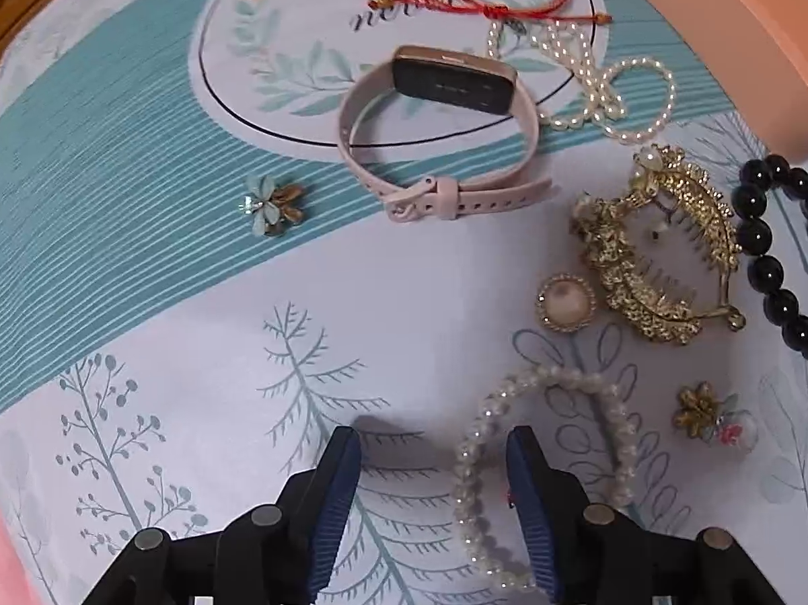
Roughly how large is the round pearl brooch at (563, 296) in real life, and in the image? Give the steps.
Real size: about 1.9 cm
Edge pixels: (557, 275), (575, 330)
Apparent size = sqrt((575 - 557)^2 + (330 - 275)^2) = 58 px
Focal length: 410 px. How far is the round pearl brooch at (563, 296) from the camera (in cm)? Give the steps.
Distance from the camera = focal length * real size / apparent size = 410 * 1.9 / 58 = 13.4 cm
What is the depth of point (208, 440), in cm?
12.8
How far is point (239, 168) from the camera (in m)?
0.138
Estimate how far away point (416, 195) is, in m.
0.118
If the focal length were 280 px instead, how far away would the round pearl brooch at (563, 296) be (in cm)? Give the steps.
Distance from the camera = focal length * real size / apparent size = 280 * 1.9 / 58 = 9.2 cm
